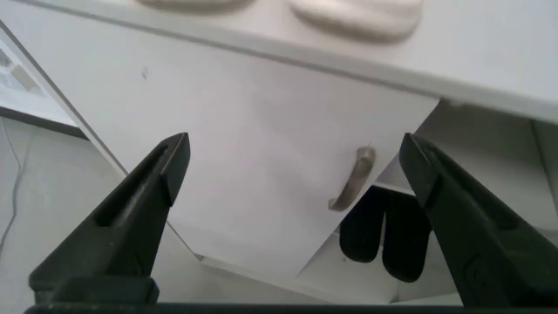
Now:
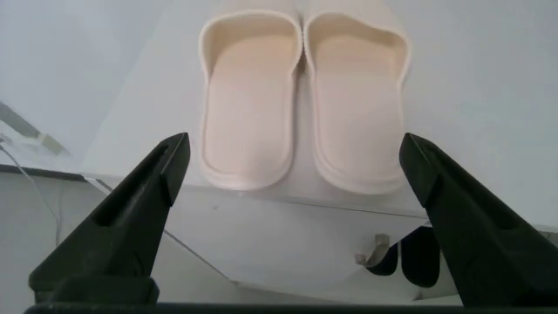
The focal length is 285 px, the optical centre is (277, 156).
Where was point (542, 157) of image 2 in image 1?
out of view
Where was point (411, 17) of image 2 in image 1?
out of view
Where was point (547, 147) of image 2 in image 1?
out of view
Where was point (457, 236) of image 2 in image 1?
on the gripper
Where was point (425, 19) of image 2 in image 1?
out of view
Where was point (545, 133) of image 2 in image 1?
out of view
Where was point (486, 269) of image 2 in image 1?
on the gripper
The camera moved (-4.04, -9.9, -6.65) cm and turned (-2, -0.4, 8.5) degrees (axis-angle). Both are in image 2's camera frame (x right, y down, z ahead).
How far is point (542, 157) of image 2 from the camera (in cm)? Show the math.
Same point in image 1: out of view, so can't triangulate
Depth ≈ 22.7 cm
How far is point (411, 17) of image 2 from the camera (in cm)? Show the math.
Same point in image 1: out of view, so can't triangulate
Depth ≈ 31.5 cm
